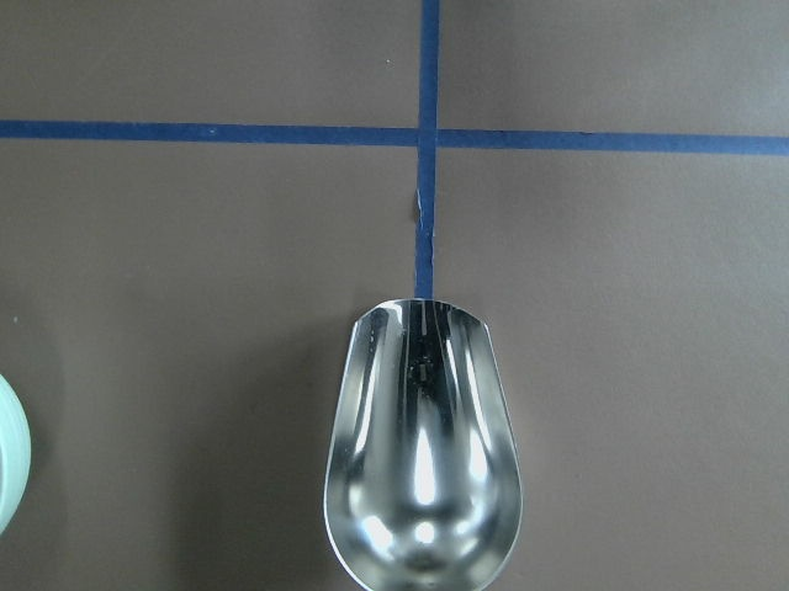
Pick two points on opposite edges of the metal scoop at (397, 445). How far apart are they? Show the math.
Physical size ≈ 9.3 cm
Endpoints: (332, 445), (513, 445)
Apparent size = 513 - 332 = 181 px
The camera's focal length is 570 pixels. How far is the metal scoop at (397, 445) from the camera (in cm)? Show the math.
Depth = focal length · physical size / apparent size = 570 · 9.3 / 181 = 29.3 cm
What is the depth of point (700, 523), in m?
0.321
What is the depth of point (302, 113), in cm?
31.6
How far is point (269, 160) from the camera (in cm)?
31.6
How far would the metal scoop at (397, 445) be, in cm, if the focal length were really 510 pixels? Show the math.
Depth = focal length · physical size / apparent size = 510 · 9.3 / 181 = 26.2 cm
